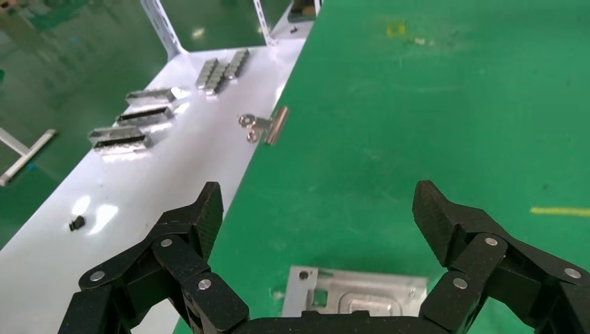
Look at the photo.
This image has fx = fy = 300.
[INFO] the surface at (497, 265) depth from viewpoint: 94 millimeters.
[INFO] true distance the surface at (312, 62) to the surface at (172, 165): 307 millimeters.
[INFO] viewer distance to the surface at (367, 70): 450 millimeters.
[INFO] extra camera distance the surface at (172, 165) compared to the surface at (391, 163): 215 millimeters.
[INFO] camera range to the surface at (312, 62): 494 millimeters.
